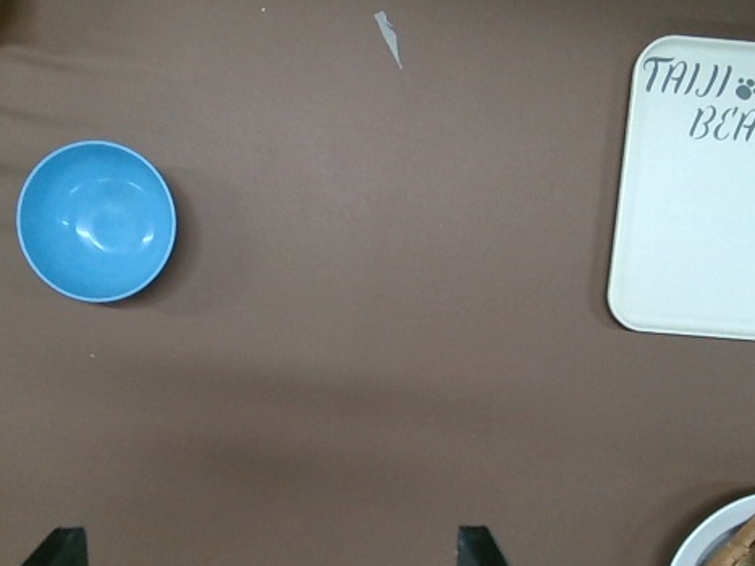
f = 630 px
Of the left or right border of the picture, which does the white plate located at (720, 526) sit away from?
left
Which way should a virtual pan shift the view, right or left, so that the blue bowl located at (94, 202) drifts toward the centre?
left
